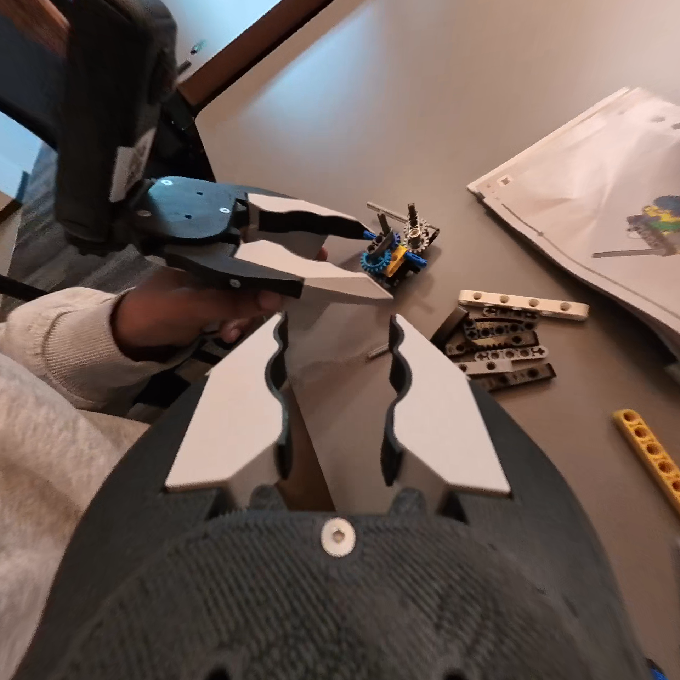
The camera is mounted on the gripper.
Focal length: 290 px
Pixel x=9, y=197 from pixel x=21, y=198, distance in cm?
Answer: ~15.0 cm
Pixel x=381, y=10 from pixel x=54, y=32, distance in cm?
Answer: ~142.6 cm
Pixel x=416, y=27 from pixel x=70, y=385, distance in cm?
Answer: ~50.4 cm
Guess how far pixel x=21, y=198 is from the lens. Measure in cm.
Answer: Maybe 286.3 cm.
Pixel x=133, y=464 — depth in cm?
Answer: Looks like 6.5 cm.
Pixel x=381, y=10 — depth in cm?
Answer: That's 36.5 cm.
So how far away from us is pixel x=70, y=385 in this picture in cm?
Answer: It's roughly 22.3 cm from the lens.
